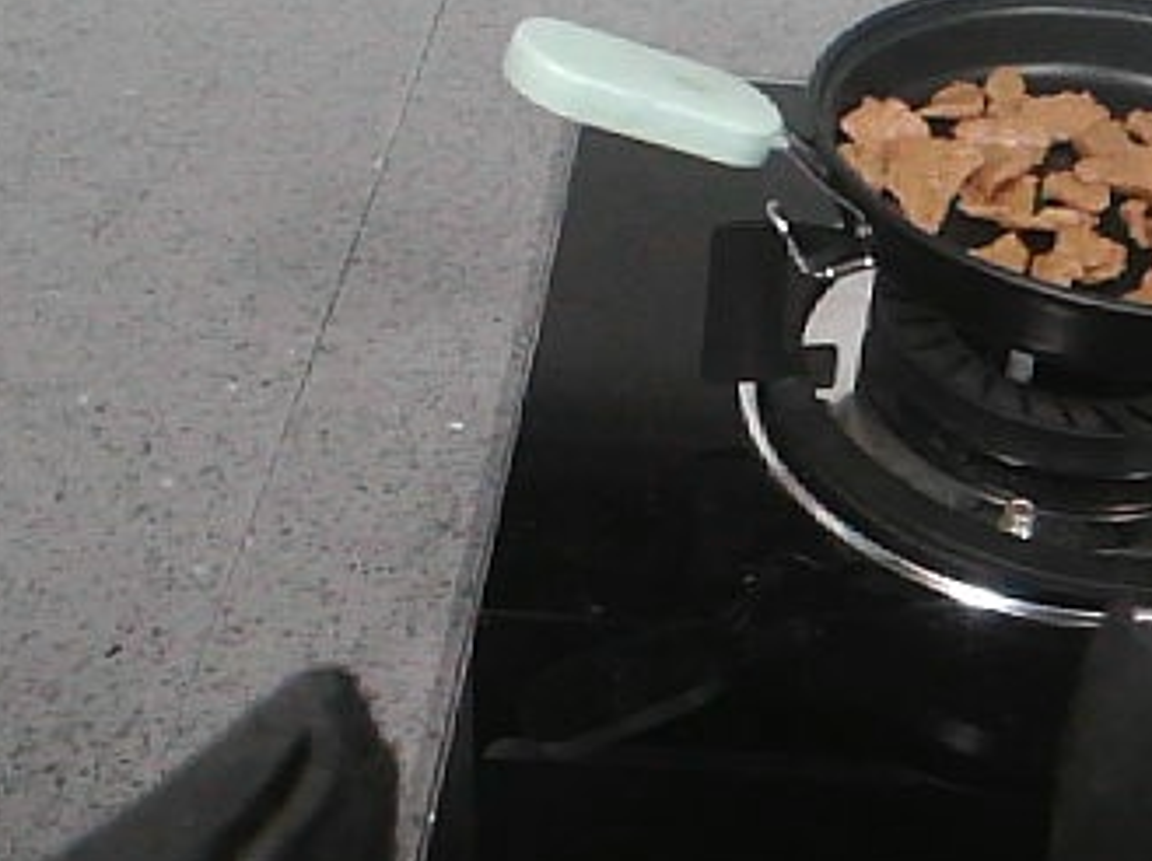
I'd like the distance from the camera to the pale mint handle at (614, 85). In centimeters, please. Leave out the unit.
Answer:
36.7
